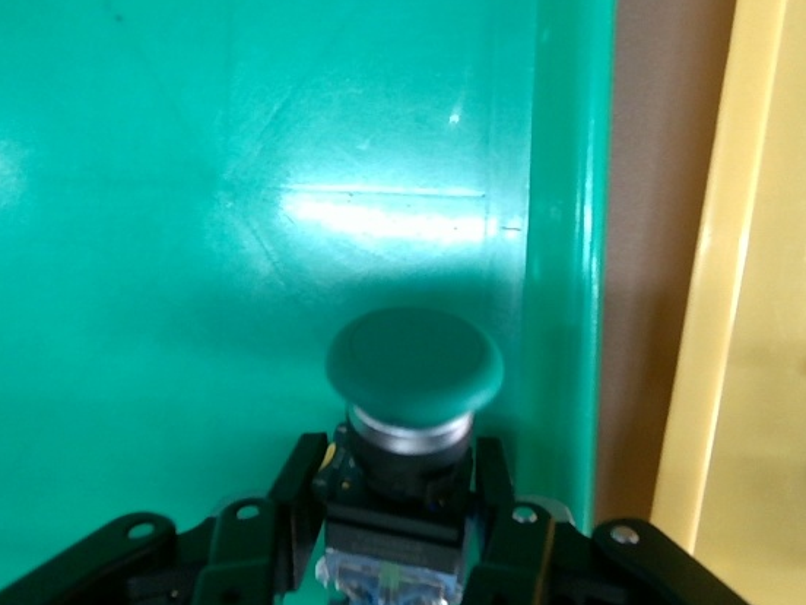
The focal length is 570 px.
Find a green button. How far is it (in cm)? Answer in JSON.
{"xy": [416, 367], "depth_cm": 13.6}
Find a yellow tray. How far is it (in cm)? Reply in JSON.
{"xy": [799, 268], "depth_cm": 19.2}
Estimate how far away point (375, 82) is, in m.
0.193
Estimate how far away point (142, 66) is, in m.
0.194
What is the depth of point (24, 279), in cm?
19.6
